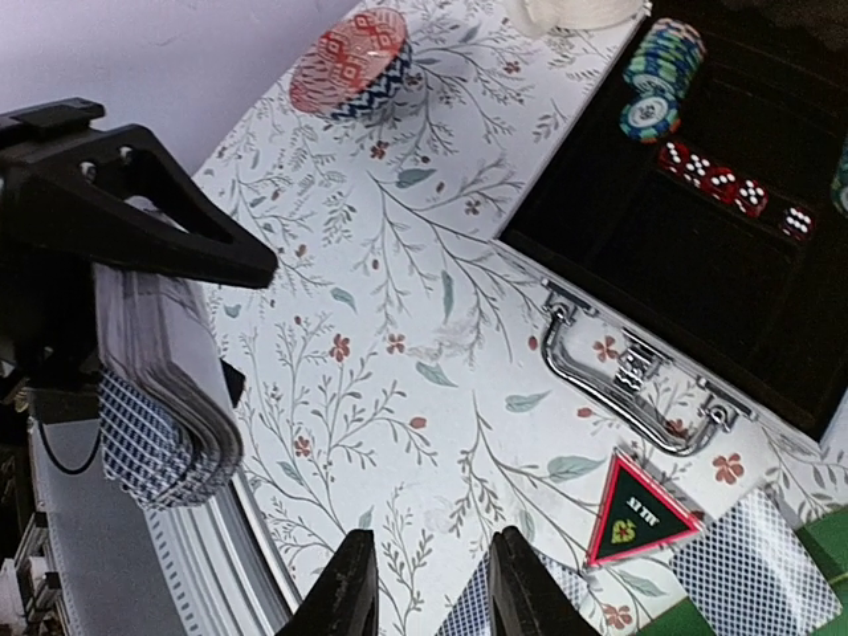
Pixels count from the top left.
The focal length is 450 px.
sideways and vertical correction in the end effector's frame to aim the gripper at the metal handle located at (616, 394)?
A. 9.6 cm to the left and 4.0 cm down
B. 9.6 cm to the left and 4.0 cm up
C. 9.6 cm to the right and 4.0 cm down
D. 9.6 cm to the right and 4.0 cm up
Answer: C. 9.6 cm to the right and 4.0 cm down
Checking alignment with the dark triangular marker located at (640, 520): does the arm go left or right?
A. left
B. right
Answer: B. right
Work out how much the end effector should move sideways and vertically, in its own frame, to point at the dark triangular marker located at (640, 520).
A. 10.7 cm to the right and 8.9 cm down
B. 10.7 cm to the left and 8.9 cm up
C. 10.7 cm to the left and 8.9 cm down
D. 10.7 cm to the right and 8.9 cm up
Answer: A. 10.7 cm to the right and 8.9 cm down
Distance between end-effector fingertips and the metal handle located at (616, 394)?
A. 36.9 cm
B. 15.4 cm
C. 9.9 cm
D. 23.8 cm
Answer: B. 15.4 cm
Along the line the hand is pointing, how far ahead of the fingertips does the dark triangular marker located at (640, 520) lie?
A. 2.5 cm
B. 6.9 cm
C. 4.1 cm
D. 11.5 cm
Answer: B. 6.9 cm
